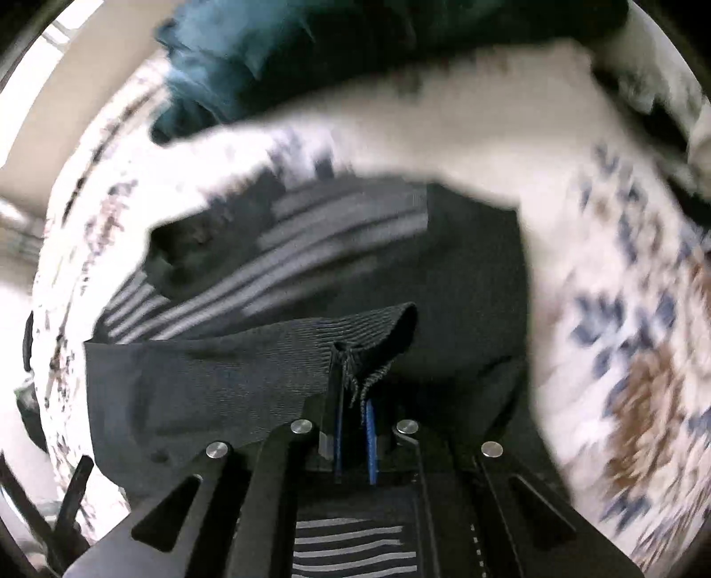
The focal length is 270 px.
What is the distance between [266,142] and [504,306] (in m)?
0.223

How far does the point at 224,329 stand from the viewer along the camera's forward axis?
170mm

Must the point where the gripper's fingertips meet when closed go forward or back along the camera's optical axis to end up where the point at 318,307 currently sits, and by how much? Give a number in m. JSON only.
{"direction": "forward", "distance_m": 0.028}

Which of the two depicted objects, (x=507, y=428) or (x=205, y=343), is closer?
(x=507, y=428)

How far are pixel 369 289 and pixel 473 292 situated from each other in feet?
0.189

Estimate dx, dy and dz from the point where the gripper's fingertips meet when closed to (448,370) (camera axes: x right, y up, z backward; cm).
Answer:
(4.7, 0.1, -0.2)

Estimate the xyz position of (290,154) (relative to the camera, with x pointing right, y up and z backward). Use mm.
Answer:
(-51, 117, -191)

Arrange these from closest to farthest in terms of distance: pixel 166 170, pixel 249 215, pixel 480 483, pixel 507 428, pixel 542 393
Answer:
pixel 480 483
pixel 507 428
pixel 542 393
pixel 249 215
pixel 166 170

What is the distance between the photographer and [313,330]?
0.492ft

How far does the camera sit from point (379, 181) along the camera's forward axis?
0.165 metres

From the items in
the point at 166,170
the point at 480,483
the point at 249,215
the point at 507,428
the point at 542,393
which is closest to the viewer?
the point at 480,483

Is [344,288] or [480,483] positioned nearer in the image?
[480,483]

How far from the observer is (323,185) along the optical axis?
0.561 ft

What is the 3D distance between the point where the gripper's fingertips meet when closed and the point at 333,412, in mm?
53

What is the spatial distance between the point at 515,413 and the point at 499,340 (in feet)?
0.142

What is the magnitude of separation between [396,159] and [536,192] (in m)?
0.115

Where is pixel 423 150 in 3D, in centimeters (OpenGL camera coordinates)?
(5.0, 11.0, -17.2)

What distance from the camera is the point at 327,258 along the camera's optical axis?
158 mm

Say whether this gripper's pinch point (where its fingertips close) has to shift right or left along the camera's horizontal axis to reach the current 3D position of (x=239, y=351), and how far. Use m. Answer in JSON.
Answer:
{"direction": "left", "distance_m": 0.075}

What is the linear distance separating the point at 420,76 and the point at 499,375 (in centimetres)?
25.5

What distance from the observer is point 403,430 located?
0.071m

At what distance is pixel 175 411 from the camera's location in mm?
160

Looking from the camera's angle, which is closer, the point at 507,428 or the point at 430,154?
the point at 507,428

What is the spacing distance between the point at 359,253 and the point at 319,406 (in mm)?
94

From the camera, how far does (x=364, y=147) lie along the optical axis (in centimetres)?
18.0

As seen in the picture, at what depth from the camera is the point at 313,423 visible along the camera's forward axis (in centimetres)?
7.5

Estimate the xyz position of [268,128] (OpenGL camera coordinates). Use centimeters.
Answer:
(-7.9, 15.7, -20.2)
